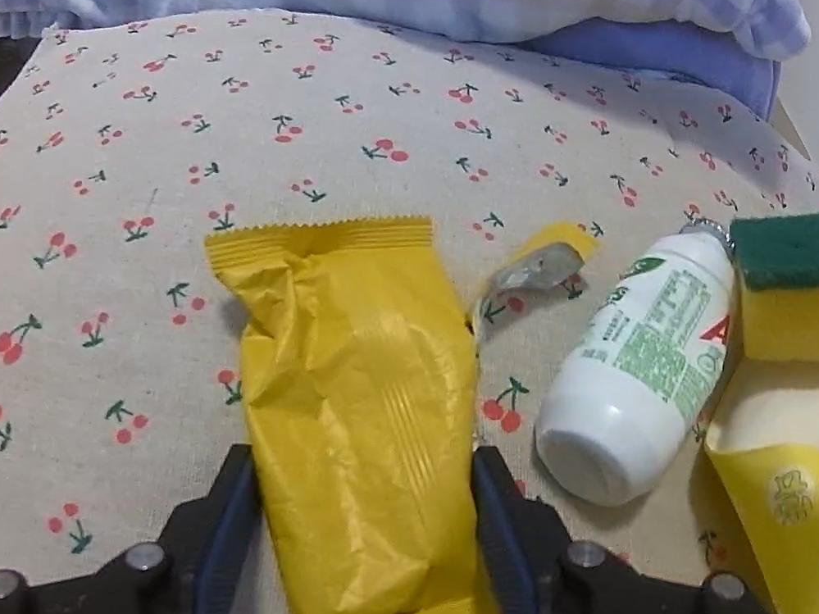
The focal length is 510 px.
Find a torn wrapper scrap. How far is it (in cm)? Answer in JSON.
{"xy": [535, 269], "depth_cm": 15.0}
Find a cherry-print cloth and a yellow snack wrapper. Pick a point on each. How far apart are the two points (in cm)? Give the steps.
Cherry-print cloth: at (97, 277), depth ~ 14.6 cm
Yellow snack wrapper: at (355, 416), depth ~ 11.9 cm
Difference across the image ~ 9.2 cm
Depth difference = 14.6 - 11.9 = 2.7 cm
Distance = sqrt(difference across the image**2 + depth difference**2) = sqrt(9.2**2 + 2.7**2) = 9.6 cm
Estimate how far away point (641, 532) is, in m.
0.124
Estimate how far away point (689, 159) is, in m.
0.224
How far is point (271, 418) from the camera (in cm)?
11.9
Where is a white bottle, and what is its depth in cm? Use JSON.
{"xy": [638, 367], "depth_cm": 12.2}
